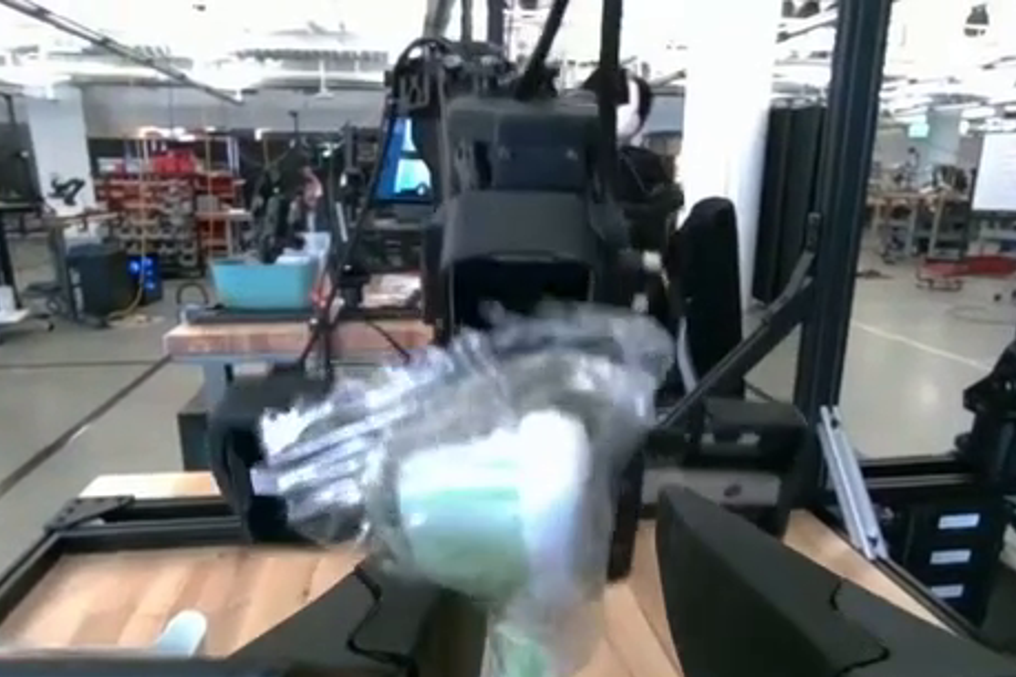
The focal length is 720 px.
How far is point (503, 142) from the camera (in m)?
0.258
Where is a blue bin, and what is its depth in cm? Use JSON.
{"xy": [257, 286], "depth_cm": 176.6}
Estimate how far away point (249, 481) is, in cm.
24.5
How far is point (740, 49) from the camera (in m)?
3.707
